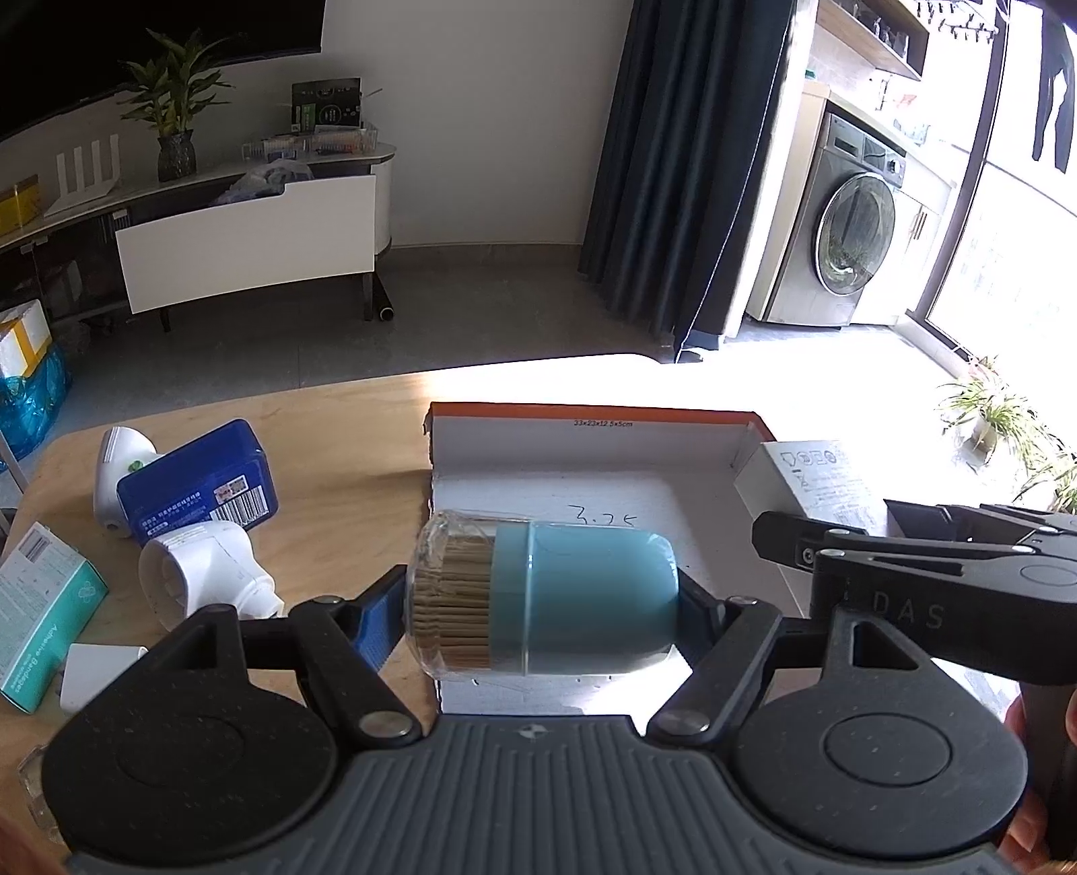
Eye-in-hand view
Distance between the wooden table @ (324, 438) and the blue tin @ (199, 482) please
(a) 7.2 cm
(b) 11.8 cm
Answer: (b)
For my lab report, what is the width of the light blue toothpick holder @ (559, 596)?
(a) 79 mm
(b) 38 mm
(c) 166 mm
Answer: (b)
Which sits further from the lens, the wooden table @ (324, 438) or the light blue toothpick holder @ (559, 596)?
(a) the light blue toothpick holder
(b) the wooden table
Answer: (b)
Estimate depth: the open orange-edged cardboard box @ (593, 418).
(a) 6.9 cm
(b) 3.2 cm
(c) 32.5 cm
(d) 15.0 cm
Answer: (c)
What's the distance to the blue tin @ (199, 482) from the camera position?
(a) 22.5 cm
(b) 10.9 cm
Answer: (a)
